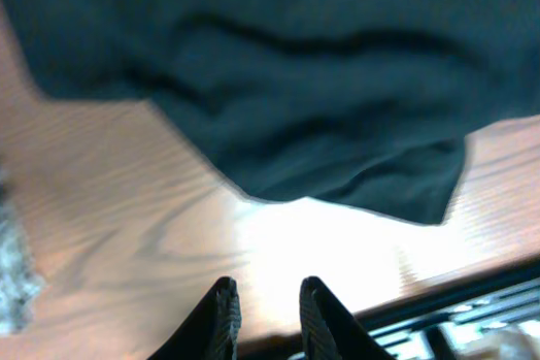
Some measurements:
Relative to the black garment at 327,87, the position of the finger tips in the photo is lower.
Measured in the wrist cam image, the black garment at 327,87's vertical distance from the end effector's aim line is 2.3 cm up.
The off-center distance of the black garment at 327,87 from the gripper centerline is 4.2 cm right.
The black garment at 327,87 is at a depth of 24.1 cm.
